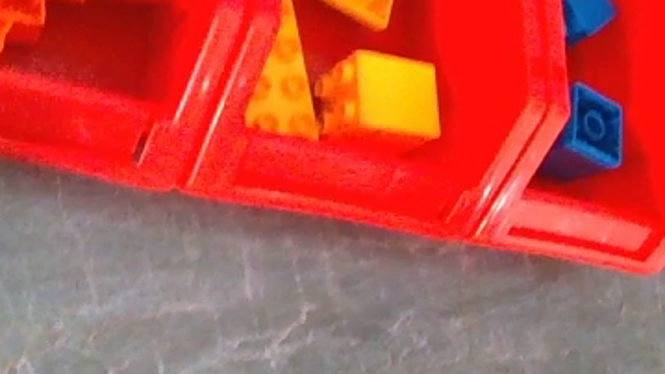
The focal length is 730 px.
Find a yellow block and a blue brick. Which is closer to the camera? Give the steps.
Yellow block: at (380, 97), depth: about 28.8 cm
Blue brick: at (589, 10), depth: about 37.9 cm
Depths: 28.8 < 37.9
Closer: yellow block
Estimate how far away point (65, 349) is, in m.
0.24
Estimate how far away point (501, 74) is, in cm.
28.2
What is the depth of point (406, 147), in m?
0.30
